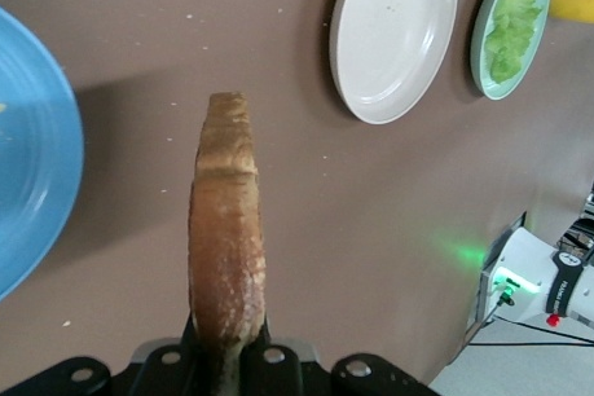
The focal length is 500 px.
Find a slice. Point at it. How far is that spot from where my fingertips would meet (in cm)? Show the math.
Where the fingertips would meet: at (230, 316), depth ≈ 16.4 cm
Slice: at (227, 223), depth ≈ 11.6 cm
Ahead = object depth − fingertip depth = 11.6 − 16.4 = -4.8 cm
Right of the fingertips ≈ 0.2 cm
Down from the fingertips ≈ -4.0 cm
Total distance = √(ahead² + right² + down²) = √((-4.8)² + 0.2² + (-4.0)²) = 6.3 cm
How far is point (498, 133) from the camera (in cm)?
83.6
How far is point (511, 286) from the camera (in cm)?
101.6
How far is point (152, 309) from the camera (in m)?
0.41
